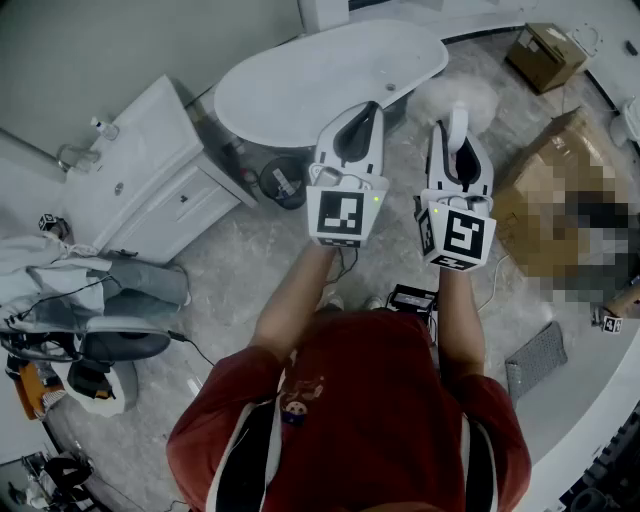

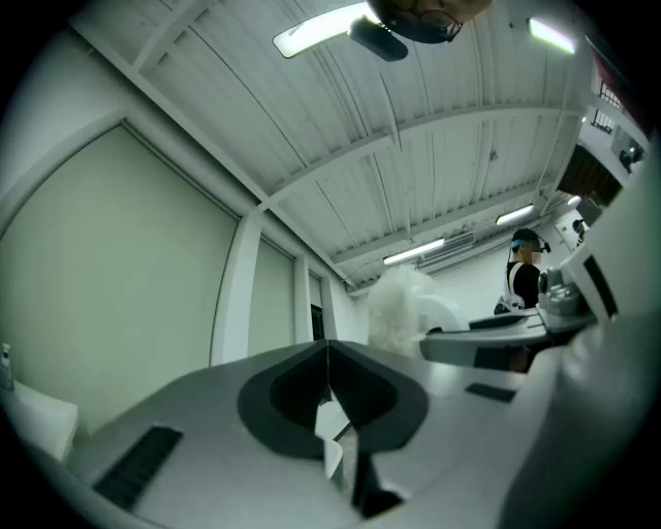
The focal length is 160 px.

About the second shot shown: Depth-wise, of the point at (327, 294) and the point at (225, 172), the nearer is the point at (225, 172).
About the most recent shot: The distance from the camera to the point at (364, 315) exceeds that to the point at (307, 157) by 8.3 ft.
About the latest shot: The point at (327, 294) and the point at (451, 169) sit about 9.8 ft from each other.
